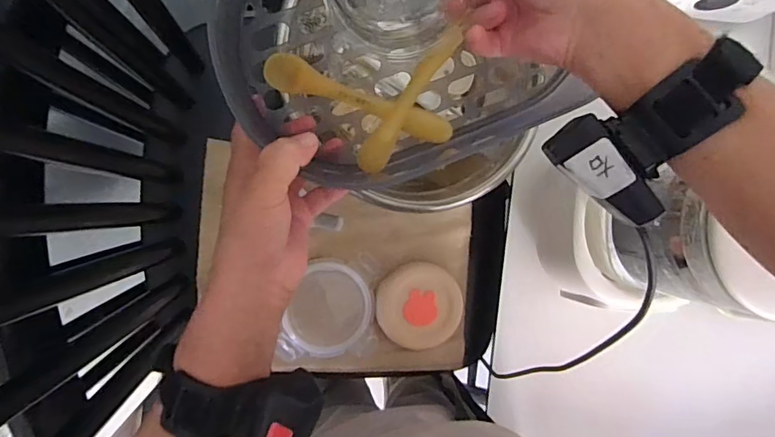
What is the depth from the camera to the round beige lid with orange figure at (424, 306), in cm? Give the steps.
Edge pixels: (374, 304), (464, 304)
Physical span parallel to the image plane ≈ 10.4 cm
Apparent span = 464 - 374 = 90 px
Focal length ≈ 490 px
Depth = focal length × physical span / apparent span = 490 × 10.4 / 90 = 56.6 cm
